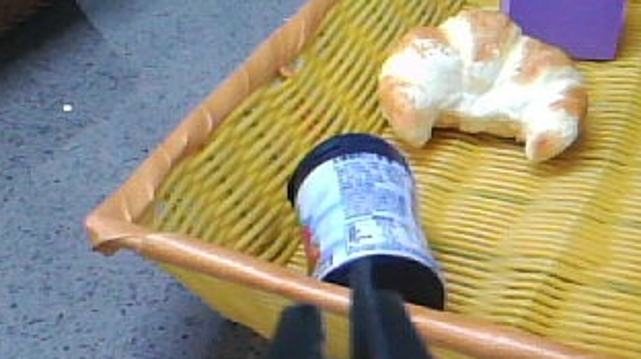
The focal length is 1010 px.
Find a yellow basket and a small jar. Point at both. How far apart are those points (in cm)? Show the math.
Yellow basket: at (586, 321), depth: about 37.7 cm
Small jar: at (354, 185), depth: about 36.7 cm
Difference in the image plane: about 10.1 cm
Depth difference = 37.7 - 36.7 = 1.0 cm
Straight-line distance = sqrt(difference in the image plane^2 + depth difference^2) = sqrt(10.1^2 + 1.0^2) = 10.1 cm
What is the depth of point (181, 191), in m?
0.364
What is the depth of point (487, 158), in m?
0.472
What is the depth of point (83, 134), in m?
0.499
